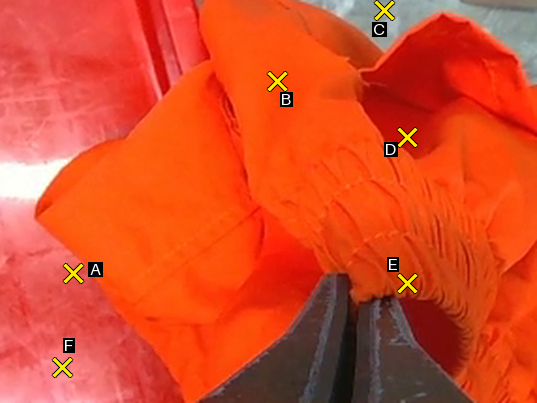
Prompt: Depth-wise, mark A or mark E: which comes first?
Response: Looks like mark E.

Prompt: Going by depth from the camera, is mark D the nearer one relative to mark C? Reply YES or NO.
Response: YES.

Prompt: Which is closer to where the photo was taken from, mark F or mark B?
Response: Looks like mark B.

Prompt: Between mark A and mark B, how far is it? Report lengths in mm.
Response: About 199 millimeters.

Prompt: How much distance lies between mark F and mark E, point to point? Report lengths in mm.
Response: They're about 257 millimeters apart.

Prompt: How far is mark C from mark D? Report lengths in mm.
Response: Approximately 183 millimeters.

